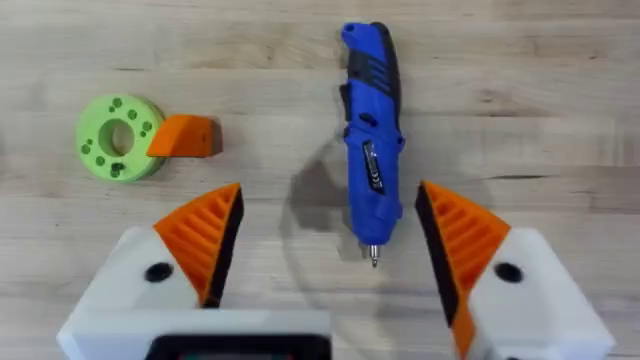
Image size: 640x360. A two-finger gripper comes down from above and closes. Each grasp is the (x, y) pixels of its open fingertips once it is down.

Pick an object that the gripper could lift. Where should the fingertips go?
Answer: [[333, 138], [414, 131]]

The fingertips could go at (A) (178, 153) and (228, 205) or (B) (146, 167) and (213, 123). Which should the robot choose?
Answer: B

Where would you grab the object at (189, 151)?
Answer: [[139, 139], [214, 135]]

